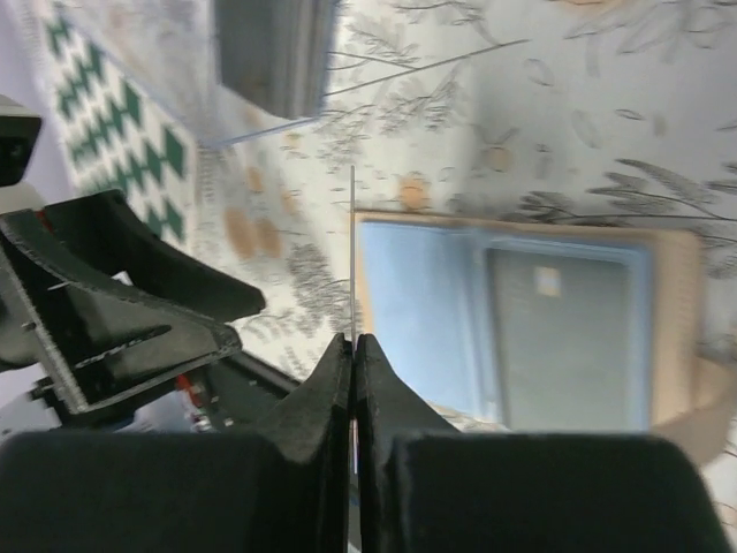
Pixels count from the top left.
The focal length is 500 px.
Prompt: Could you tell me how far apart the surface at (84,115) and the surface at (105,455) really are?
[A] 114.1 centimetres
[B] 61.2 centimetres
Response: [B] 61.2 centimetres

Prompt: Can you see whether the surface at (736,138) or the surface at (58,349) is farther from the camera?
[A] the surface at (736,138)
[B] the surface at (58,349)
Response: [B] the surface at (58,349)

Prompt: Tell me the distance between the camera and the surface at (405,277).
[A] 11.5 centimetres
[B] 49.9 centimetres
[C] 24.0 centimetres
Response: [C] 24.0 centimetres

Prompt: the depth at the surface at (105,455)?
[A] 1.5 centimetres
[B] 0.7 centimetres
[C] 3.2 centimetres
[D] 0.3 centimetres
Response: [C] 3.2 centimetres

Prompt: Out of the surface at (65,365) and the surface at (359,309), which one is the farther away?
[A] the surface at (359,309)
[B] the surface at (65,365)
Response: [A] the surface at (359,309)

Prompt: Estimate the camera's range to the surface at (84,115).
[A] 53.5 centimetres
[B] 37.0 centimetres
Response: [A] 53.5 centimetres

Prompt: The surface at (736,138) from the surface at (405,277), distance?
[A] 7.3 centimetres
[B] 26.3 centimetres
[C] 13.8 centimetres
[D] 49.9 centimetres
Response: [C] 13.8 centimetres

